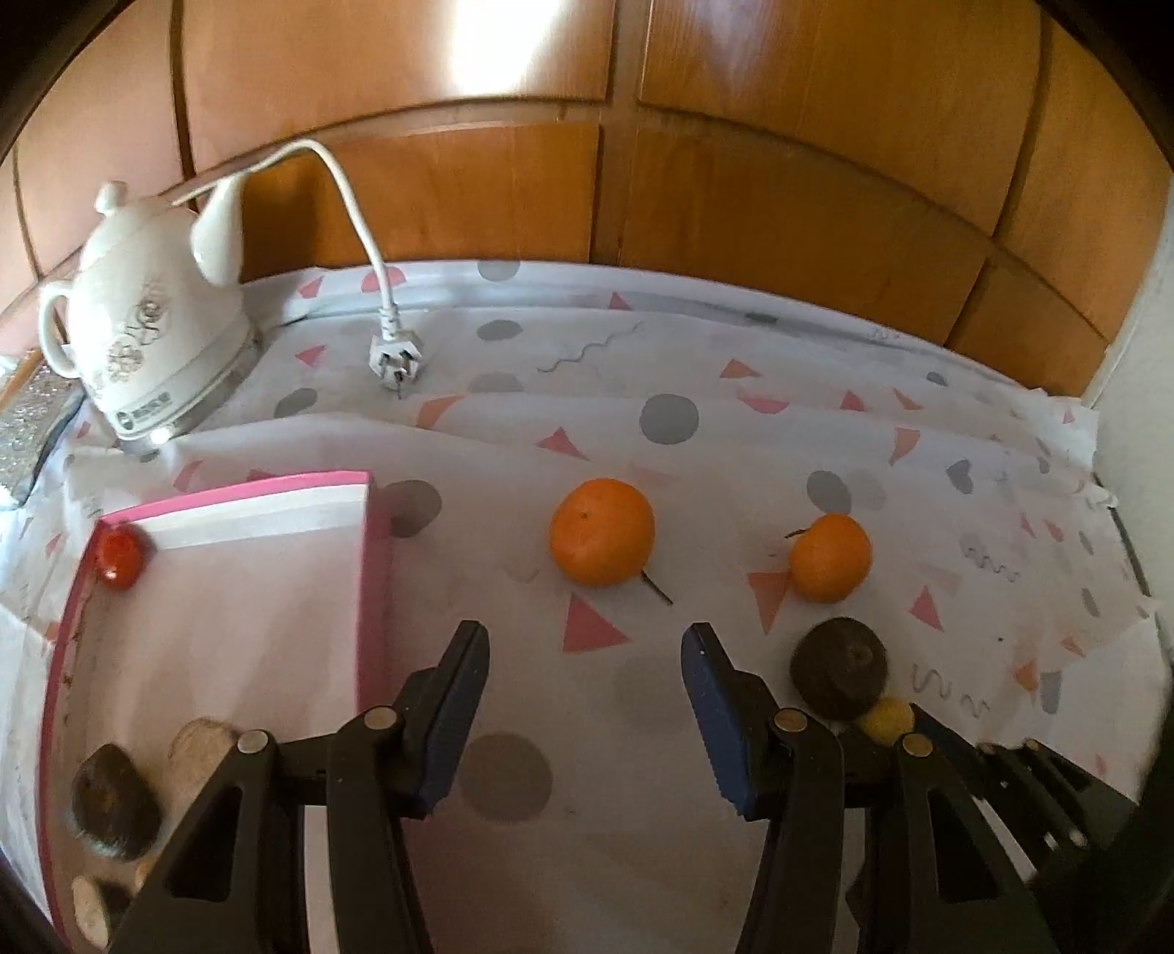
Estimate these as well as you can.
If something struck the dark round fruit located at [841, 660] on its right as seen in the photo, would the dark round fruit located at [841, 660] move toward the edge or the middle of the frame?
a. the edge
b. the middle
b.
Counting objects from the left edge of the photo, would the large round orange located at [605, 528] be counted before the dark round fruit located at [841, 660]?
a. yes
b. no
a.
